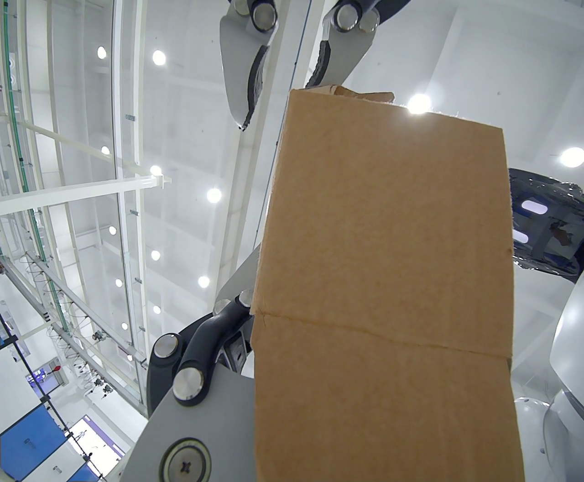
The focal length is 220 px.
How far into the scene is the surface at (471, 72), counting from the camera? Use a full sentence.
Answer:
The depth of the surface at (471, 72) is 2.52 meters.
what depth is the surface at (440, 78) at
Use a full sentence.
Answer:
The surface at (440, 78) sits 2.75 meters from the camera.
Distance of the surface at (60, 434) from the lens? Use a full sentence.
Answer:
The distance between the lens and the surface at (60, 434) is 3.08 meters.
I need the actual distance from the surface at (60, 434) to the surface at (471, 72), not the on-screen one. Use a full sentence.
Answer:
A straight line from the surface at (60, 434) to the surface at (471, 72) would be 8.22 meters long.
